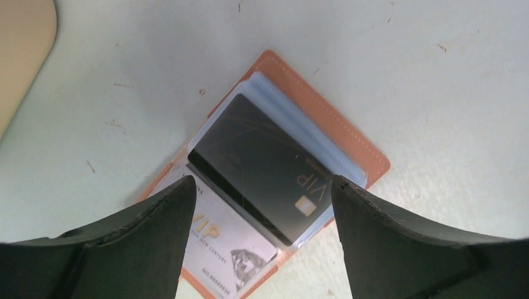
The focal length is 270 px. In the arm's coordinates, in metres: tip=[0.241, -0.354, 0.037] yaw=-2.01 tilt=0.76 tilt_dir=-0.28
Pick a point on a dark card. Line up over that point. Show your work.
Dark card: at (247, 155)
Where the gripper would land: (266, 176)
Offset right in the picture ≈ -0.011 m
Offset up in the picture ≈ 0.012 m
Picture right, in the arm's axes = (cos(yaw), sin(yaw)) = (cos(-2.01), sin(-2.01)) = (-0.425, -0.905)
Picture up, in the arm's axes = (-sin(yaw), cos(yaw)) = (0.905, -0.425)
Move = offset right * picture right + offset up * picture up = -0.011 * (-0.425, -0.905) + 0.012 * (0.905, -0.425) = (0.016, 0.005) m
New position = tip + move = (0.241, -0.354) + (0.016, 0.005) = (0.257, -0.349) m
Distance to move = sqrt(0.016^2 + 0.005^2) = 0.017 m
Lined up already (within 0.02 m)? 0.017 < 0.02, so yes
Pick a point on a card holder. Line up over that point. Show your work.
Card holder: at (304, 113)
Where the gripper would land: (266, 176)
Offset right in the picture ≈ 0.022 m
Offset up in the picture ≈ 0.038 m
Picture right, in the arm's axes = (cos(yaw), sin(yaw)) = (cos(-2.01), sin(-2.01)) = (-0.425, -0.905)
Picture up, in the arm's axes = (-sin(yaw), cos(yaw)) = (0.905, -0.425)
Move = offset right * picture right + offset up * picture up = 0.022 * (-0.425, -0.905) + 0.038 * (0.905, -0.425) = (0.025, -0.036) m
New position = tip + move = (0.241, -0.354) + (0.025, -0.036) = (0.266, -0.390) m
Distance to move = sqrt(0.025^2 + (-0.036)^2) = 0.044 m
Lined up already (within 0.02 m)? 0.044 >= 0.02, so no
